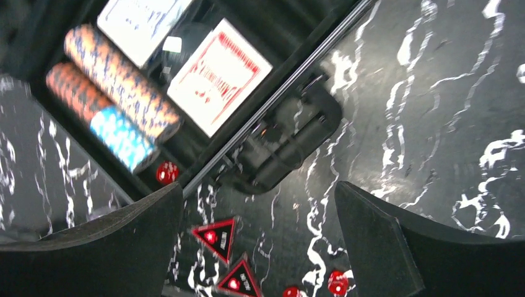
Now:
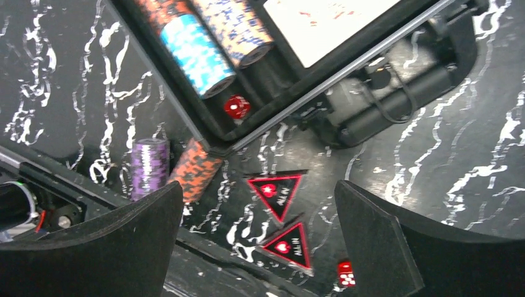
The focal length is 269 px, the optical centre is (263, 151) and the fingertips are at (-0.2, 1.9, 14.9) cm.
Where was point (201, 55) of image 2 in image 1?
[125, 140]
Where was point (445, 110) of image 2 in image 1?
[335, 149]
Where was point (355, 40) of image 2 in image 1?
[242, 109]
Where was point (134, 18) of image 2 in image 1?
[68, 117]
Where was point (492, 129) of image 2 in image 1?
[375, 158]
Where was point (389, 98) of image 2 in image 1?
[282, 150]
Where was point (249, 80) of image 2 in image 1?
[170, 150]
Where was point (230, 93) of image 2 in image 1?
[160, 163]
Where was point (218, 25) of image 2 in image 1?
[131, 114]
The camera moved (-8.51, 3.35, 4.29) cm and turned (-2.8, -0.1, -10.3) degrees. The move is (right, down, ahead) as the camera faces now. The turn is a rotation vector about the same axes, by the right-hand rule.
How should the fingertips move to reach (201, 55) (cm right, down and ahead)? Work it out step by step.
Match in image 1: (125, 140)
Lens distortion: small
Corrected for the turn = (125, 140) rotated by (2.8, 0.1, 10.3) degrees = (130, 102)
Disparity in x = 130 - 201 = -71 px
Pixels from centre = 130 - 263 = -133 px
Depth = (focal length * move right - pixels from centre * move ahead) / disparity = (269 * (-8.51) - (-133) * 4.29) / (-71) = (-2289.19 - (-570.57)) / (-71) = -1718.62 / (-71) = 24.2 cm
Right of the camera = (x - centre x) * depth / focal length = (201 - 263) * 24.2 / 269 = -5.6 cm
Down from the camera = (y - centre y) * depth / focal length = (55 - 151) * 24.2 / 269 = -8.6 cm
From the fingertips = (right, down, depth) - fingertips = (-5.6, -8.6, 24.2) - (-0.2, 1.9, 14.9) = (-5.4, -10.5, 9.3) cm
Between the fingers? no
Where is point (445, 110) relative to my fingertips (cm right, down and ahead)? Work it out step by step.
Match in image 1: (335, 149)
Lens distortion: small
Corrected for the turn = (335, 149) rotated by (2.8, 0.1, 10.3) degrees = (336, 149)
Disparity in x = 336 - 445 = -109 px
Pixels from centre = 336 - 263 = 73 px
Depth = (focal length * move right - pixels from centre * move ahead) / disparity = (269 * (-8.51) - 73 * 4.29) / (-109) = (-2289.19 - 313.17) / (-109) = -2602.36 / (-109) = 23.9 cm
Right of the camera: about 16.4 cm
Down from the camera: about -3.7 cm
From the fingertips = (right, down, depth) - fingertips = (16.4, -3.7, 23.9) - (-0.2, 1.9, 14.9) = (16.6, -5.6, 9.0) cm
Between the fingers? no
